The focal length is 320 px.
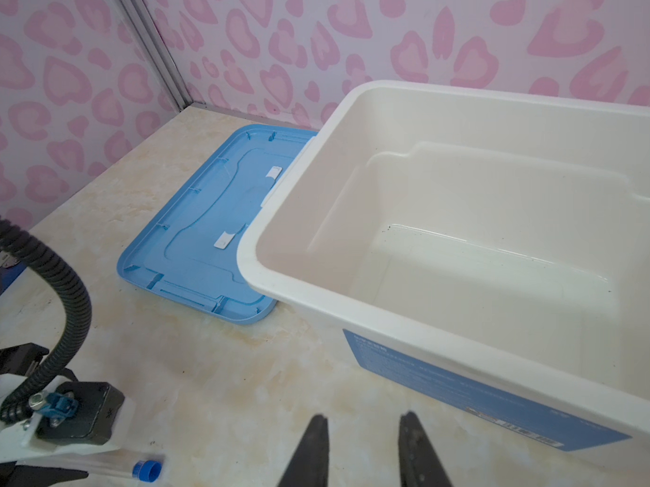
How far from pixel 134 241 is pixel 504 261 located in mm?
499

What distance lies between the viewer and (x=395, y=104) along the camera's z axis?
31.3 centimetres

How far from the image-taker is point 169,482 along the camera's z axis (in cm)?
30.3

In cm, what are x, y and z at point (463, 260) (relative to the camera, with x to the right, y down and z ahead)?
(17.0, 2.0, 36.7)

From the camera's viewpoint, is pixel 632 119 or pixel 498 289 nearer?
pixel 632 119

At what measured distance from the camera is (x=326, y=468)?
82 mm

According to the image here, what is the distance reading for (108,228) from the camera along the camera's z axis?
53.9cm

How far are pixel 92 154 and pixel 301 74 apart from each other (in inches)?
17.90

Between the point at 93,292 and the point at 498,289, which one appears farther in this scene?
the point at 93,292

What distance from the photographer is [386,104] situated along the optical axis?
317mm

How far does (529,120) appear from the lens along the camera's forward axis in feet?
0.85

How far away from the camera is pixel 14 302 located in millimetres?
481

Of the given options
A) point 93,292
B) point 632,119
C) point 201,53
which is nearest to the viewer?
point 632,119

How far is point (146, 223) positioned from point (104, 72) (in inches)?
13.57

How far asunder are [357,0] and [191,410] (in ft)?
1.67

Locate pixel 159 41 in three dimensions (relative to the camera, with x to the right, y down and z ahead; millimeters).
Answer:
(-334, -388, 700)

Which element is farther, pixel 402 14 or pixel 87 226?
pixel 87 226

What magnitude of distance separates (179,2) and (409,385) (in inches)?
27.77

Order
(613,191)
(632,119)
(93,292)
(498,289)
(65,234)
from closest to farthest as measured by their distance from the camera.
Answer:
(632,119), (613,191), (498,289), (93,292), (65,234)

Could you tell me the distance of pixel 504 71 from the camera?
1.255ft

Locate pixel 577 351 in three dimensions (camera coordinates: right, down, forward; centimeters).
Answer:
(24.9, 10.0, 28.1)

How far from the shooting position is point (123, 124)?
0.72 metres

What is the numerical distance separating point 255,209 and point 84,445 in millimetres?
326
